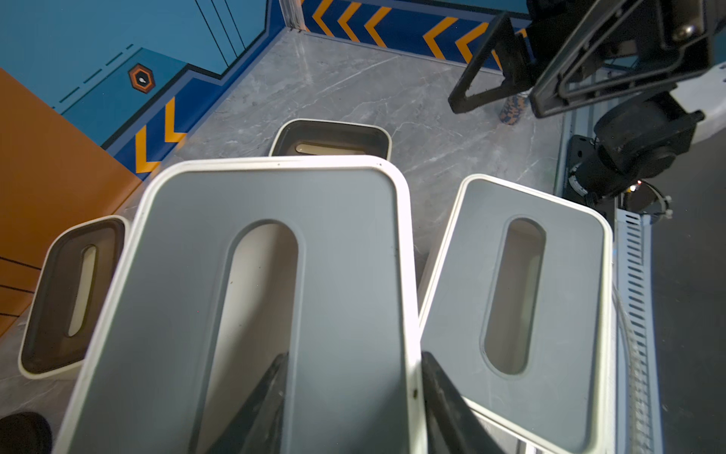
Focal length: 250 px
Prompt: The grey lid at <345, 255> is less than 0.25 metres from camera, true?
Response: yes

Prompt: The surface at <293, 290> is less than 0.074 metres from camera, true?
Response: no

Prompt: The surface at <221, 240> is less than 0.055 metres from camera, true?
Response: no

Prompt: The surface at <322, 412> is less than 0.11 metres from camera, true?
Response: yes

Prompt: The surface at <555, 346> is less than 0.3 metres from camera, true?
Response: yes

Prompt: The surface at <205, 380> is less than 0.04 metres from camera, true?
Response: no

